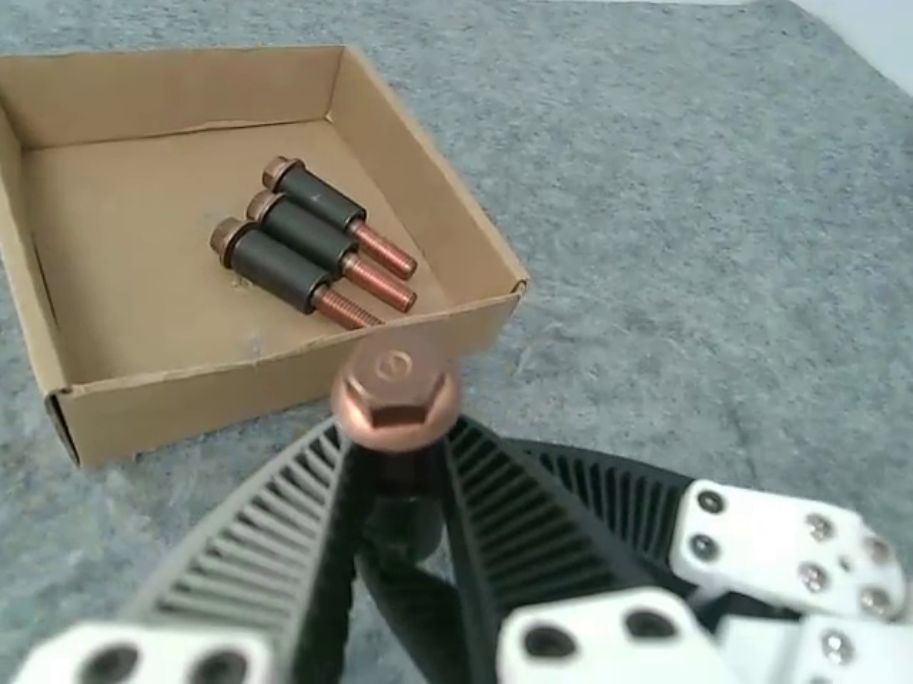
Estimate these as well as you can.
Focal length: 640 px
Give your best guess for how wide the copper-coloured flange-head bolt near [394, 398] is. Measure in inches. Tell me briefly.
Edge to edge, the copper-coloured flange-head bolt near [394, 398] spans 0.9 in.
